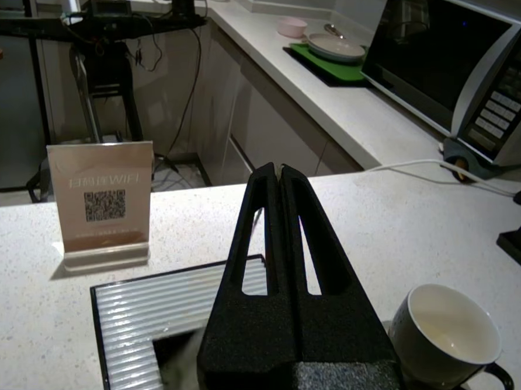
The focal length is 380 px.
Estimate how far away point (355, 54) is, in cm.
119.0
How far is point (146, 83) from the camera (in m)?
1.725
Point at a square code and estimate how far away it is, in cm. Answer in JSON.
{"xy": [101, 200], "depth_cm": 42.5}
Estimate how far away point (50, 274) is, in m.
0.434
